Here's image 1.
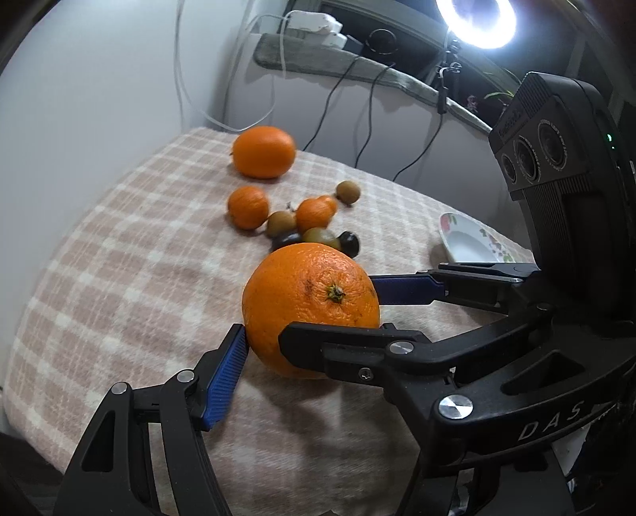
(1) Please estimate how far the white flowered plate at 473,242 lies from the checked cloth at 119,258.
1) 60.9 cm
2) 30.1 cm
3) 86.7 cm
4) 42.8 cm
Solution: 4
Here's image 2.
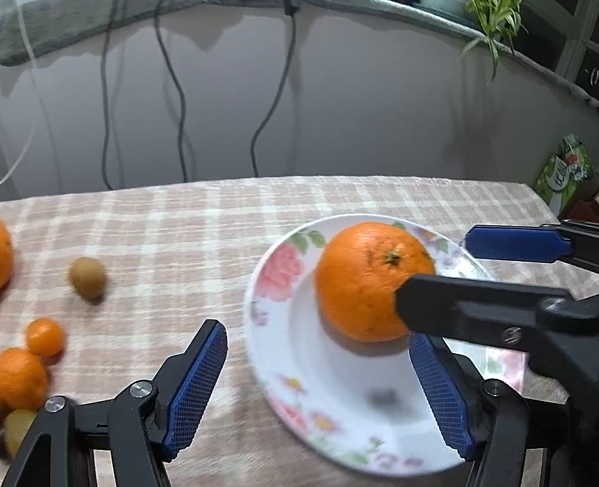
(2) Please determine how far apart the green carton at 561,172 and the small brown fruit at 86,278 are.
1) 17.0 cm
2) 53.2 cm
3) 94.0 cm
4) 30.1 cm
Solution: 3
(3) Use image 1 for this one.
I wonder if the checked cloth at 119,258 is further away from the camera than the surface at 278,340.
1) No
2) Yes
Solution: 2
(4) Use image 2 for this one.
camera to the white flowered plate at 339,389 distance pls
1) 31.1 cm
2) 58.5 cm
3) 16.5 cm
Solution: 3
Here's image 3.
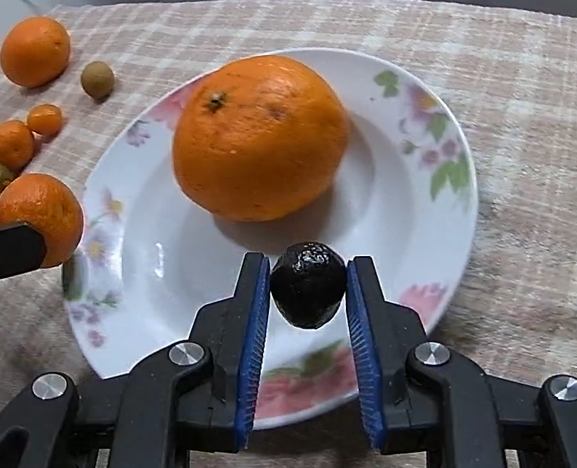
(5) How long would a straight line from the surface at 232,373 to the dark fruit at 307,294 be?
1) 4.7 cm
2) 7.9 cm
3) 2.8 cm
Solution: 1
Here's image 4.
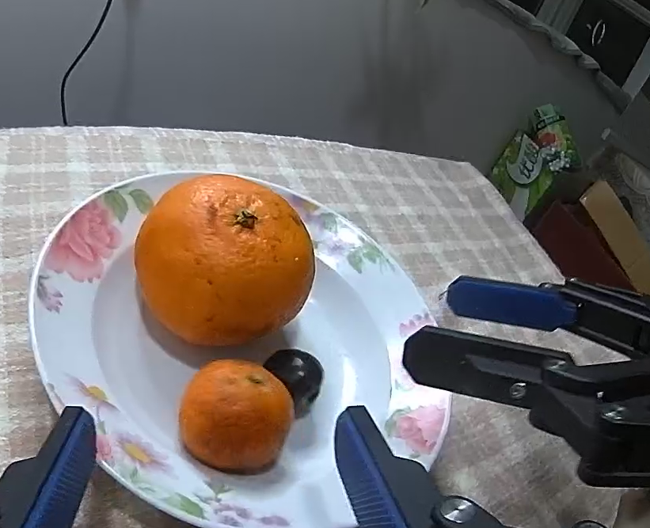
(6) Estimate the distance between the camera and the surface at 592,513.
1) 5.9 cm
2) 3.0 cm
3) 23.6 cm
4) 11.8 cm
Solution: 3
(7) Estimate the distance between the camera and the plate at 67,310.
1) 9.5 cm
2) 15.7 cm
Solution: 2
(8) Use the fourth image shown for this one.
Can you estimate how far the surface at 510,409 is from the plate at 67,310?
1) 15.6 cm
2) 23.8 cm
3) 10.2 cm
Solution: 2
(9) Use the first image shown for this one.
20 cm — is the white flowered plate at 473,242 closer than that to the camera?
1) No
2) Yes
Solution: 1
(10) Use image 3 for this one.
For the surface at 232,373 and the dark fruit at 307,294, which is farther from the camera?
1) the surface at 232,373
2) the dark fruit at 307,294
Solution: 2
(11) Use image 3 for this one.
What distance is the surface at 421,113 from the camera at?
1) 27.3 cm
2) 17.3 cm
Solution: 2
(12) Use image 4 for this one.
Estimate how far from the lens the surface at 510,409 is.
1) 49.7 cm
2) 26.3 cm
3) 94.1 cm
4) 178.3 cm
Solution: 2
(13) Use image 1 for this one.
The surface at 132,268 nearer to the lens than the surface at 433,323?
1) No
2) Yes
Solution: 2
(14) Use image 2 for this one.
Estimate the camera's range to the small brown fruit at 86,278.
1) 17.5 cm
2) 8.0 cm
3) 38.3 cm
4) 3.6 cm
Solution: 1
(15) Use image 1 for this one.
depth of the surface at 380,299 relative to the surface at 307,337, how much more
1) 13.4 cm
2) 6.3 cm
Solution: 2
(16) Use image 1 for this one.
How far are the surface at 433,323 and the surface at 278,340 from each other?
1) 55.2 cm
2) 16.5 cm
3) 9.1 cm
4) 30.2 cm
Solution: 2
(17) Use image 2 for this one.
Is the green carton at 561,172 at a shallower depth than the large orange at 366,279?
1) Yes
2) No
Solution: 2
